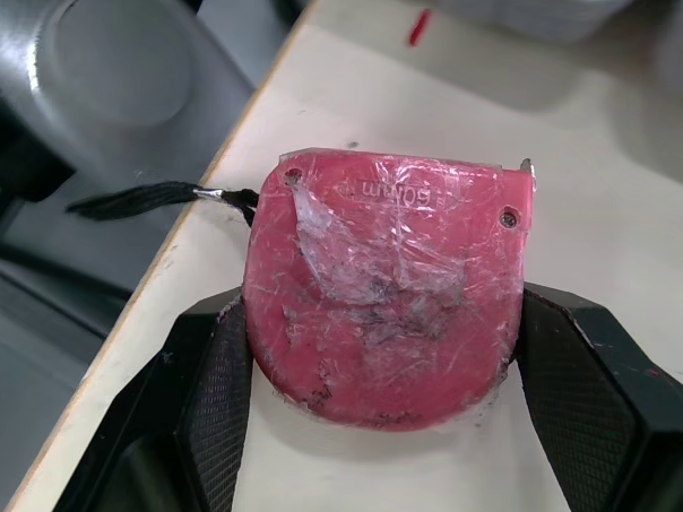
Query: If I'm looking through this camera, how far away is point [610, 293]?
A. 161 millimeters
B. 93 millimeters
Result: B
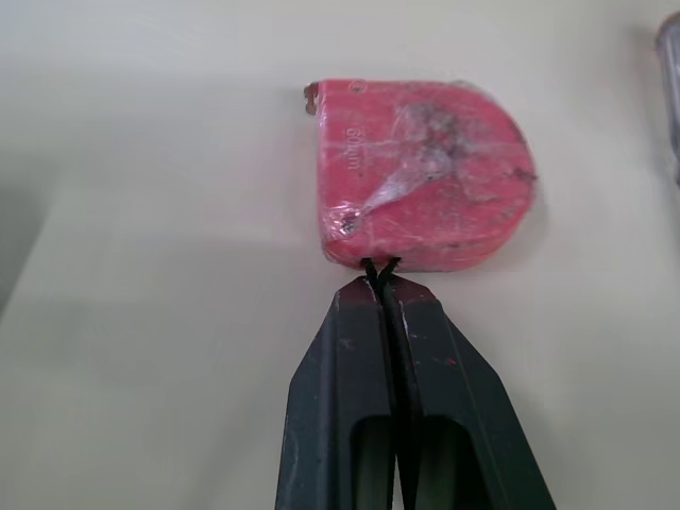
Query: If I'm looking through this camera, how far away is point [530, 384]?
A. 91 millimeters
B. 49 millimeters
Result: A
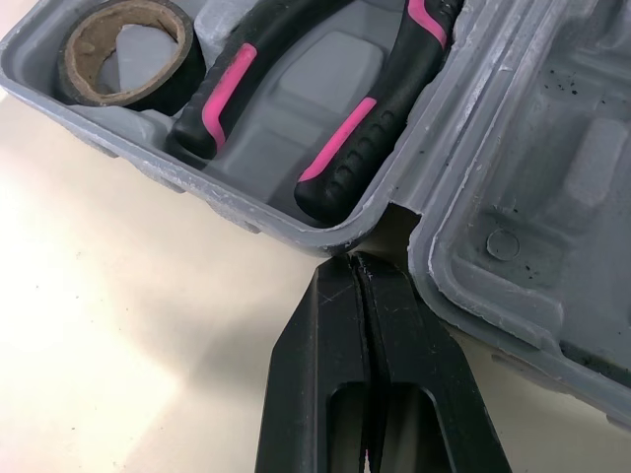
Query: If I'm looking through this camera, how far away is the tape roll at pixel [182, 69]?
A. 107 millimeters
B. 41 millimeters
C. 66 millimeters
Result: A
